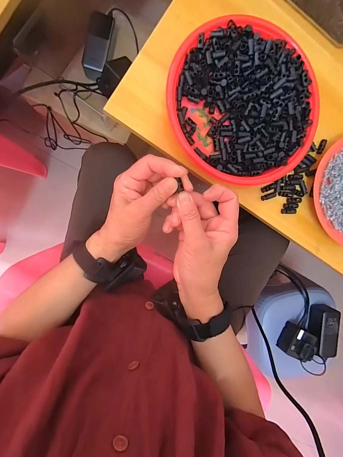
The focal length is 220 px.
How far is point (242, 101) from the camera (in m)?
0.316
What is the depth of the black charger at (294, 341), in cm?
60.2
